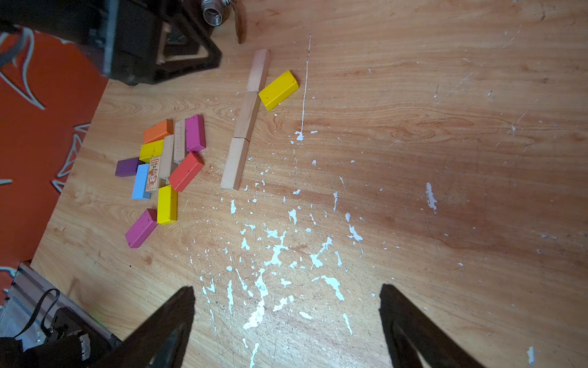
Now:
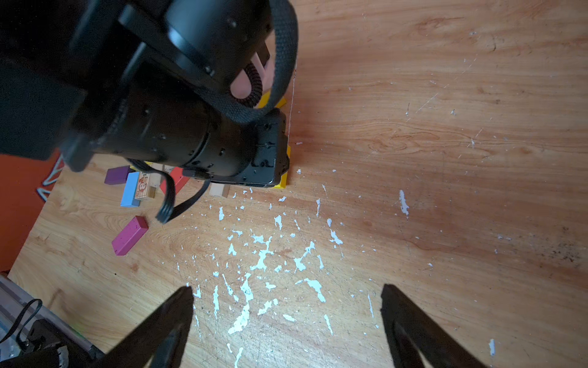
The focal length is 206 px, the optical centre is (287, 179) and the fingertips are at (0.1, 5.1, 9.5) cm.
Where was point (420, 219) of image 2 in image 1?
[450, 215]
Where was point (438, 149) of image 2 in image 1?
[472, 137]
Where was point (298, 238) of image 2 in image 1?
[314, 234]
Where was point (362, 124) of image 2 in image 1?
[384, 109]
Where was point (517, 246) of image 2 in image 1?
[564, 246]
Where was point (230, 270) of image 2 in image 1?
[244, 265]
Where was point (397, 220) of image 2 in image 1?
[424, 216]
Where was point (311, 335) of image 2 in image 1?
[330, 333]
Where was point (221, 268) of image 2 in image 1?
[235, 262]
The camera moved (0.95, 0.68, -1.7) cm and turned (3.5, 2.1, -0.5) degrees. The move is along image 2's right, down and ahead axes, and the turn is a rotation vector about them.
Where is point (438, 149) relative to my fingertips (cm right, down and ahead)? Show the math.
In image 1: (472, 137)
Lens distortion: small
Without the rotation = (472, 137) rotated by (-3.5, -2.1, 0.5) degrees = (457, 153)
Parallax in x = 457 - 438 = 19 px
Pixels from centre = 457 - 287 = 170 px
Depth = (focal length * move right - pixels from centre * move ahead) / parallax = (206 * 0.95 - 170 * (-1.7)) / 19 = (195.7 - (-289)) / 19 = 484.7 / 19 = 25.5 cm
Right of the camera ≈ 18.7 cm
Down from the camera ≈ -3.4 cm
From the fingertips = (right, down, depth) - fingertips = (18.7, -3.4, 25.5) - (0.1, 5.1, 9.5) = (18.6, -8.5, 16.0) cm
Would the fingertips close on that exact spot? no
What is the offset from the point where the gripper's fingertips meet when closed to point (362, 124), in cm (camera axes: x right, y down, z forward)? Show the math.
In image 1: (384, 109)
Lens distortion: small
Without the rotation = (384, 109) rotated by (-3.5, -2.1, 0.5) degrees = (374, 125)
Parallax in x = 374 - 362 = 12 px
Pixels from centre = 374 - 287 = 87 px
Depth = (focal length * move right - pixels from centre * move ahead) / parallax = (206 * 0.95 - 87 * (-1.7)) / 12 = (195.7 - (-147.9)) / 12 = 343.6 / 12 = 28.6 cm
Right of the camera ≈ 10.5 cm
Down from the camera ≈ -7.2 cm
From the fingertips = (right, down, depth) - fingertips = (10.5, -7.2, 28.6) - (0.1, 5.1, 9.5) = (10.4, -12.3, 19.1) cm
Would the fingertips close on that exact spot? no
